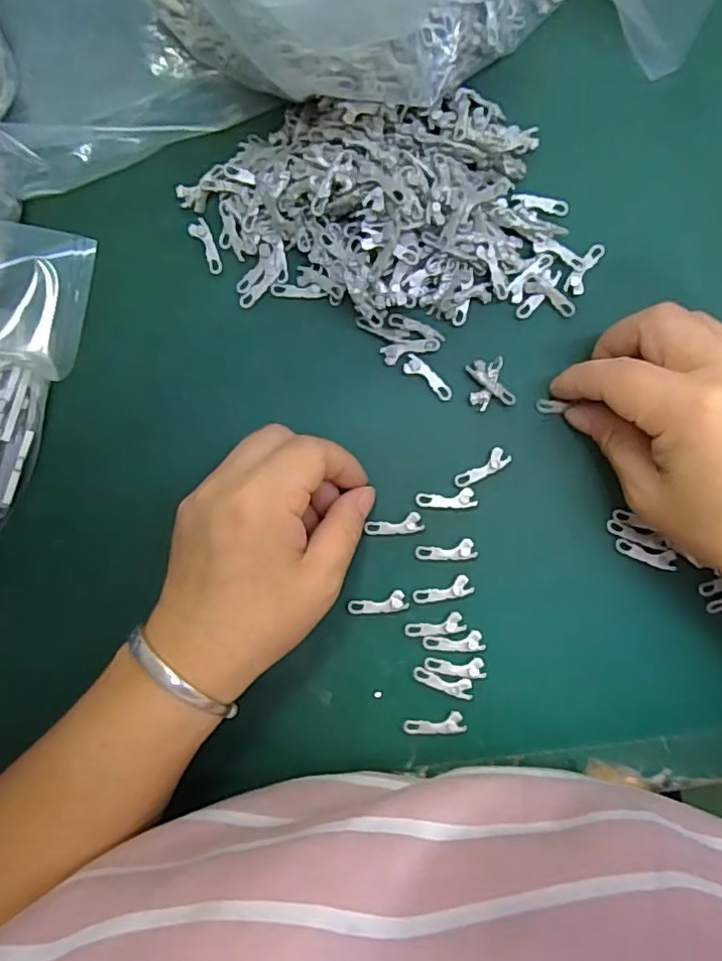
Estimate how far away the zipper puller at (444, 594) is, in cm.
28.5
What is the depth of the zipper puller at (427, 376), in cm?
28.9
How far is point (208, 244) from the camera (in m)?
0.296
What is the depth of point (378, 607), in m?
0.284
